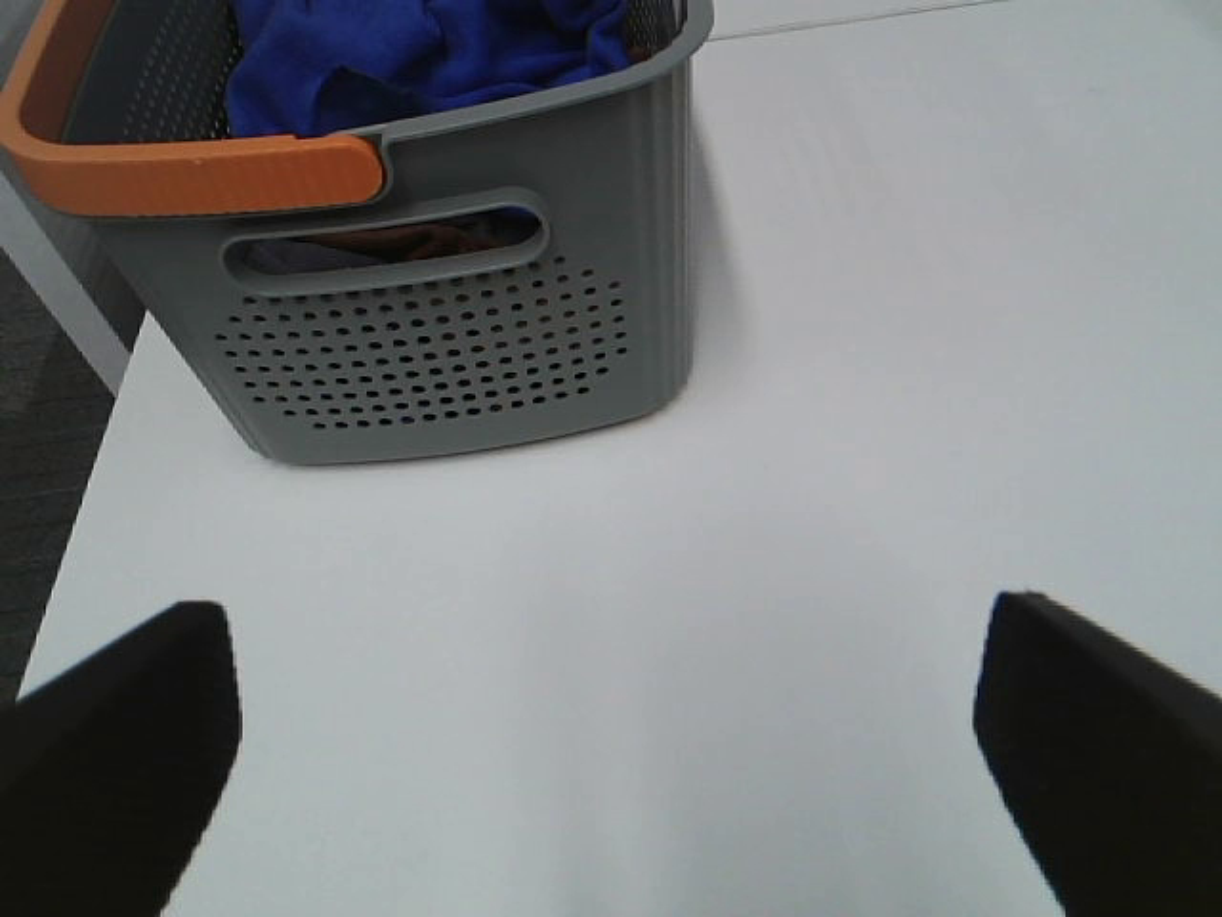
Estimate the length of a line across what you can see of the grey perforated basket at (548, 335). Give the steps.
Actual size ≈ 22.6 cm
Edges: (204, 385), (687, 188)
Size in pixels = √((687 − 204)² + (385 − 188)²) = 522 px
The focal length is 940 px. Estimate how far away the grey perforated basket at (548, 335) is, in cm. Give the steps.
Depth = focal length × actual size / size in pixels = 940 × 22.6 / 522 = 40.7 cm
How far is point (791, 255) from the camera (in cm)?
53.7
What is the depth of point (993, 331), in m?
0.485
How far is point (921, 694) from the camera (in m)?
0.366
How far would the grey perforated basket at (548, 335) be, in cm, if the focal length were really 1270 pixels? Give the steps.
Depth = focal length × actual size / size in pixels = 1270 × 22.6 / 522 = 55.0 cm
